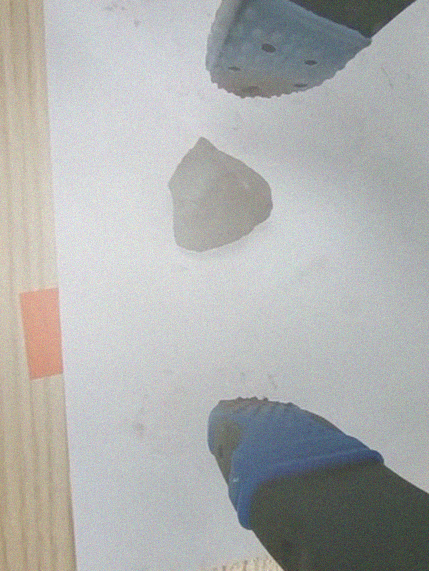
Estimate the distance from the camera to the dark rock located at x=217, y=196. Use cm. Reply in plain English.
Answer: That's 12.1 cm.
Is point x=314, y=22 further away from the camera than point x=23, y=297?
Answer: no
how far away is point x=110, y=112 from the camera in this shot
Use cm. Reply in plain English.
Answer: Point x=110, y=112 sits about 12.9 cm away.
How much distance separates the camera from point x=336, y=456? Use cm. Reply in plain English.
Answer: That's 10.0 cm.
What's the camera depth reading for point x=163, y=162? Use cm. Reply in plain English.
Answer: 13.5 cm from the camera.
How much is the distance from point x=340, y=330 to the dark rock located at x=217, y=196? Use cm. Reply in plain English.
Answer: It comes to 6.3 cm.
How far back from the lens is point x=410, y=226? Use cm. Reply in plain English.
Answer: Depth: 16.9 cm.
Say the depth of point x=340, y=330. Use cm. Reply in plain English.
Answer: That's 15.9 cm.
